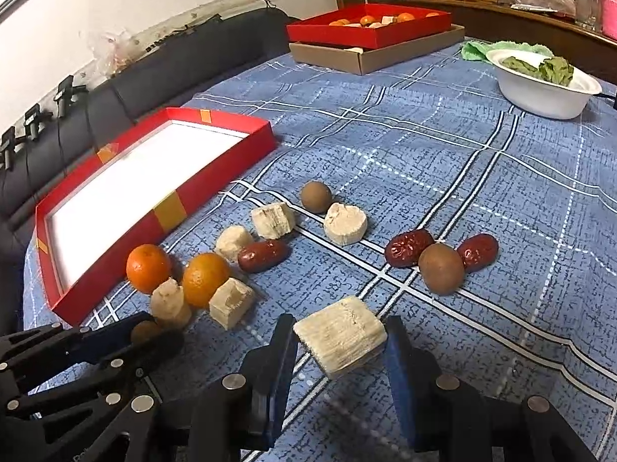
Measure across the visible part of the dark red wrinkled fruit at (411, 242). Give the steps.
Real size ≈ 2.7 cm
Edge pixels: (392, 266), (422, 229)
Apparent size = √((422 − 392)² + (266 − 229)²) = 48 px
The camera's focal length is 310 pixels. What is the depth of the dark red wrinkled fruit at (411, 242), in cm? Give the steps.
Distance from the camera = focal length × real size ÷ apparent size = 310 × 2.7 ÷ 48 = 17.4 cm
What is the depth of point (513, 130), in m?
0.253
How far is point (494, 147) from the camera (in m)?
0.239
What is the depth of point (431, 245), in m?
0.158
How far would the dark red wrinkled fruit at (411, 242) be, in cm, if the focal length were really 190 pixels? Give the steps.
Distance from the camera = focal length × real size ÷ apparent size = 190 × 2.7 ÷ 48 = 10.7 cm
